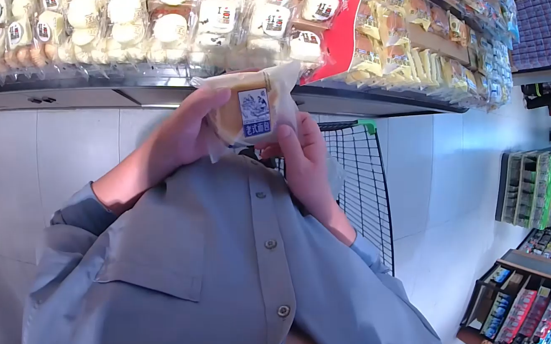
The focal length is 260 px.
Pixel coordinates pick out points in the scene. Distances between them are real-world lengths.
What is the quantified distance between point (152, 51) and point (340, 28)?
38.6 cm

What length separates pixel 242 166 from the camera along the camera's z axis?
1.192 ft

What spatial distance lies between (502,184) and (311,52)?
10.965 feet

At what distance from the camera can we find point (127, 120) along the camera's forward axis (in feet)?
4.071

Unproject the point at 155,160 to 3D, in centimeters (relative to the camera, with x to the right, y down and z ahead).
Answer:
(-15.5, -1.1, 30.5)

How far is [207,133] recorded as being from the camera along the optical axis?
31.5 cm

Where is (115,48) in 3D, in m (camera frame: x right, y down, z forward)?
(-0.310, -0.227, 0.380)

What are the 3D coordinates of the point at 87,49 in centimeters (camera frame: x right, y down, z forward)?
(-36.6, -22.0, 35.1)

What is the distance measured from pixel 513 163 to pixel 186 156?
3552 millimetres

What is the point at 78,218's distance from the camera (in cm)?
26.1

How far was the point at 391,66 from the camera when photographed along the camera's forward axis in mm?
517

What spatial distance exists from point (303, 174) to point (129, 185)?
231 mm

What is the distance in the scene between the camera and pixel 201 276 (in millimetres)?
200

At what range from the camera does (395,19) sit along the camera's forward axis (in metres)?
0.479

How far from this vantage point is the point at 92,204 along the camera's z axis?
0.883 feet

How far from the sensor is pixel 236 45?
1.411 feet

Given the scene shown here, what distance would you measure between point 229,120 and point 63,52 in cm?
40.5
